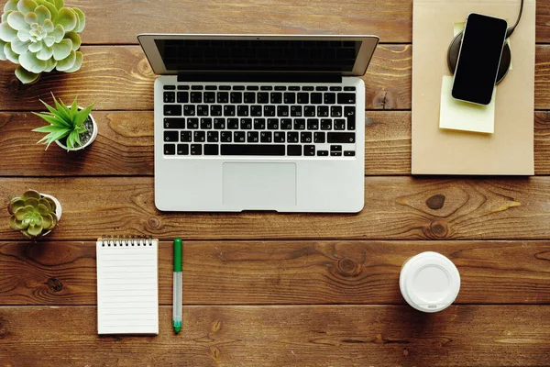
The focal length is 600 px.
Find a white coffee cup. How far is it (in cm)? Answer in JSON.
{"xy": [429, 282], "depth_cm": 83.9}
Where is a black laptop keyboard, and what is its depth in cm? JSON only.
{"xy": [259, 121], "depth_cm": 86.5}
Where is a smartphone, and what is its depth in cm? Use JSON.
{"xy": [478, 59], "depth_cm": 86.2}
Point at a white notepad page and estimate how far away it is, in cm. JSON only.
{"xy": [127, 286], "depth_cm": 87.4}
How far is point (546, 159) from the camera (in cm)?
88.8
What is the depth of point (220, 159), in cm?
86.2
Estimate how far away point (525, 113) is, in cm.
87.5
